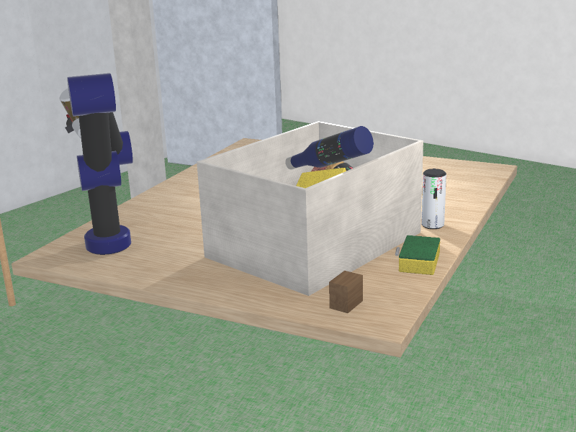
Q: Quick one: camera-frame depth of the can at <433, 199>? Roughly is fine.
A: 1.8 metres.
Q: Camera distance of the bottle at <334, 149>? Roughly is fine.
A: 1.7 metres.
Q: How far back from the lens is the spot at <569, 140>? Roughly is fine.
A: 4.5 metres.
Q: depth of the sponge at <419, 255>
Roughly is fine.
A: 1.6 metres.
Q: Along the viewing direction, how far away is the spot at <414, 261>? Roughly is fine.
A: 1.6 metres.
